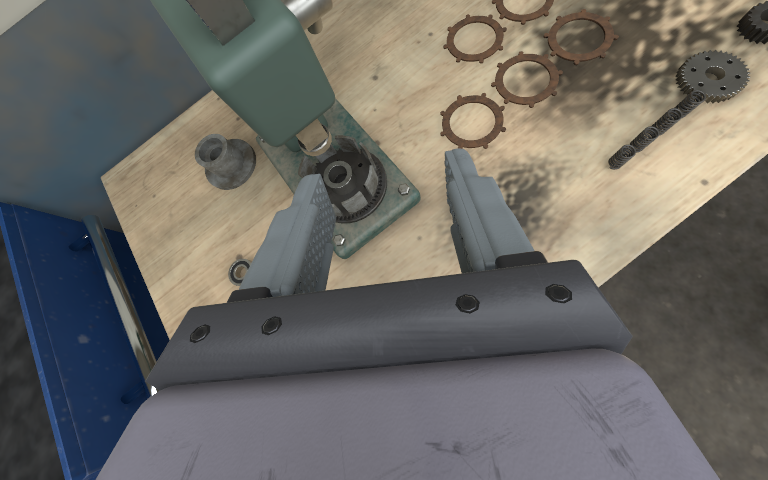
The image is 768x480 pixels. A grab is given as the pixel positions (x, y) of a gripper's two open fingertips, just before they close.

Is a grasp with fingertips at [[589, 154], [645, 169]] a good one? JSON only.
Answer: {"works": true}

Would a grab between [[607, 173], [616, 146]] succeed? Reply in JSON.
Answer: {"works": true}

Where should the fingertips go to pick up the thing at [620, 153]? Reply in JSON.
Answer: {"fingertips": [[603, 151], [630, 171]]}

